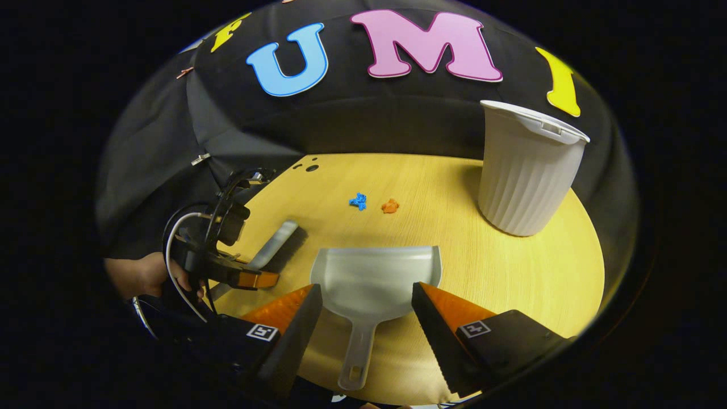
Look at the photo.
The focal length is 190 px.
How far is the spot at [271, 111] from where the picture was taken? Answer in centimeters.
~54.0 centimeters
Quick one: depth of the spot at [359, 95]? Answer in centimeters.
~45.3 centimeters
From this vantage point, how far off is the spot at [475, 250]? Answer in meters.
~0.280 meters
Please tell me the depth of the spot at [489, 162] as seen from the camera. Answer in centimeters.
~25.4 centimeters
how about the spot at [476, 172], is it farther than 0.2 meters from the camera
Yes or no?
yes
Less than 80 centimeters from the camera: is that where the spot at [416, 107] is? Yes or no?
yes
